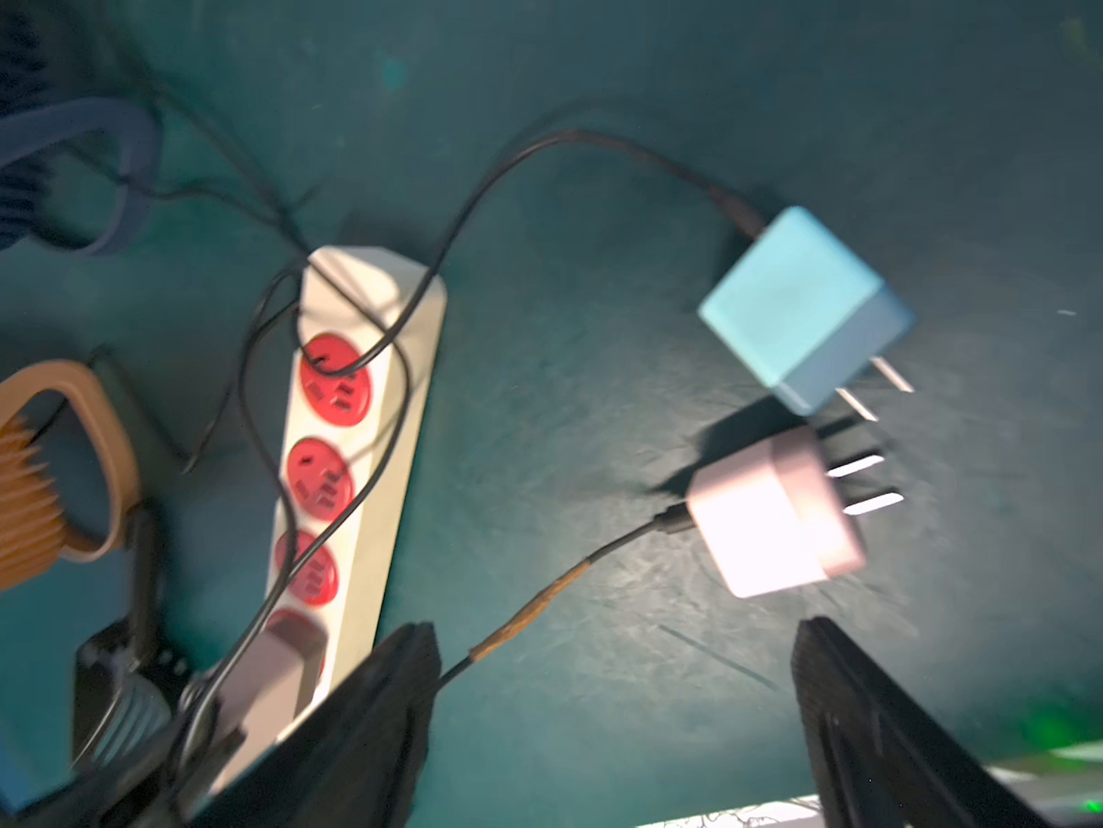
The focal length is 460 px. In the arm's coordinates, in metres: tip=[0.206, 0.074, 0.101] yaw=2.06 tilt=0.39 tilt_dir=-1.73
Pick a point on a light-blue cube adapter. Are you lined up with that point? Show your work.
Light-blue cube adapter: at (800, 308)
Where the gripper would land: (684, 499)
Offset right in the picture ≈ 0.031 m
Offset up in the picture ≈ 0.063 m
Picture right, in the arm's axes = (cos(yaw), sin(yaw)) = (cos(2.06), sin(2.06)) = (-0.470, 0.883)
Picture up, in the arm's axes = (-sin(yaw), cos(yaw)) = (-0.883, -0.470)
Move = offset right * picture right + offset up * picture up = 0.031 * (-0.470, 0.883) + 0.063 * (-0.883, -0.470) = (-0.070, -0.002) m
New position = tip + move = (0.206, 0.074) + (-0.070, -0.002) = (0.136, 0.072) m
Length of the move = sqrt((-0.070)^2 + (-0.002)^2) = 0.070 m
Lined up (within 0.02 m)? 0.070 >= 0.02, so no
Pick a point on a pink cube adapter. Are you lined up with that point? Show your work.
Pink cube adapter: at (772, 522)
Where the gripper would land: (684, 499)
Offset right in the picture ≈ 0.029 m
Offset up in the picture ≈ -0.001 m
Picture right, in the arm's axes = (cos(yaw), sin(yaw)) = (cos(2.06), sin(2.06)) = (-0.470, 0.883)
Picture up, in the arm's axes = (-sin(yaw), cos(yaw)) = (-0.883, -0.470)
Move = offset right * picture right + offset up * picture up = 0.029 * (-0.470, 0.883) + (-0.001) * (-0.883, -0.470) = (-0.013, 0.026) m
New position = tip + move = (0.206, 0.074) + (-0.013, 0.026) = (0.193, 0.100) m
Length of the move = sqrt((-0.013)^2 + 0.026^2) = 0.029 m
Lined up (within 0.02 m)? 0.029 >= 0.02, so no
